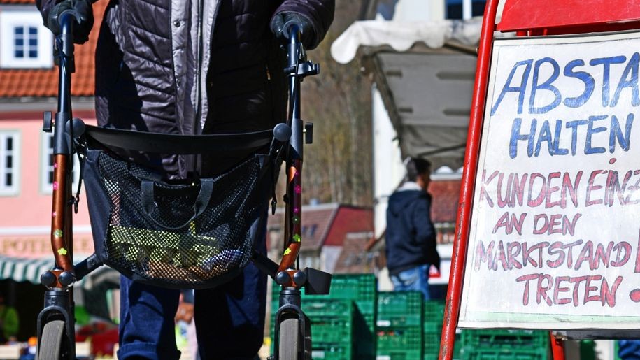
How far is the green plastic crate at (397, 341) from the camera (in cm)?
842.2
